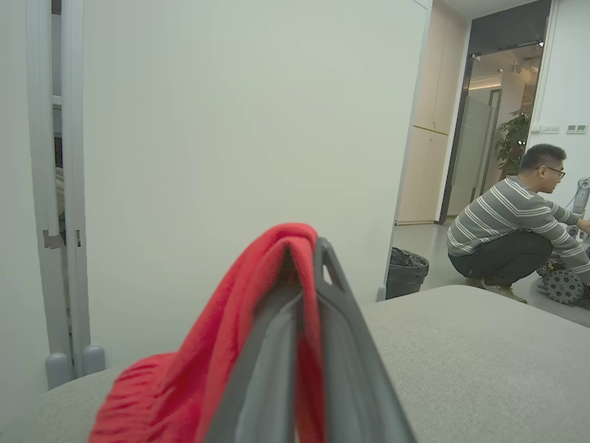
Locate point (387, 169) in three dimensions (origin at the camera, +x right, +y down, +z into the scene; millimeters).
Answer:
(315, -176, 1019)

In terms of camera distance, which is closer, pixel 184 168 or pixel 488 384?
pixel 488 384

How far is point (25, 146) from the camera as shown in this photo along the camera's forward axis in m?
0.540

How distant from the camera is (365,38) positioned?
2.813ft

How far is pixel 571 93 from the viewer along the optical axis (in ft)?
8.049

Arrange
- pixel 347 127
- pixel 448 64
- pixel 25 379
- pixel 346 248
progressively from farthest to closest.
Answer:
pixel 448 64 → pixel 346 248 → pixel 347 127 → pixel 25 379

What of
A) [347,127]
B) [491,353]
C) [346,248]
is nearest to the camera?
[491,353]

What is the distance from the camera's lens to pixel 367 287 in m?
1.097

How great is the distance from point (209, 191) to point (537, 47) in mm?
3530

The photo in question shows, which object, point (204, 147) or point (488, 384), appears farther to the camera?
point (204, 147)

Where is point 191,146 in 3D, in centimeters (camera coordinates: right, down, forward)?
(-23.7, -17.2, 69.0)

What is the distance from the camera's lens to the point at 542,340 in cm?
57.1

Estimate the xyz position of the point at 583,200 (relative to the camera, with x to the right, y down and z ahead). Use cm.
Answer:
(171.3, -12.6, 171.1)

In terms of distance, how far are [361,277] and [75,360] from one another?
32.94 inches

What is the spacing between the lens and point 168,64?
0.629m

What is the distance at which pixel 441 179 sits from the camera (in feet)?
11.619

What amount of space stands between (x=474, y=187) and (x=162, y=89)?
13.259 ft

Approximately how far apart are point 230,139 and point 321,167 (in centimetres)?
28.1

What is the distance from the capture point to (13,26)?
0.494 metres

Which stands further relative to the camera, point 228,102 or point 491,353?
point 228,102

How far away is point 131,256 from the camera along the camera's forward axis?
0.675 metres

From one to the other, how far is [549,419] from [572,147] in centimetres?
307.1

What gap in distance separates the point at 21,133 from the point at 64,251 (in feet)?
0.770
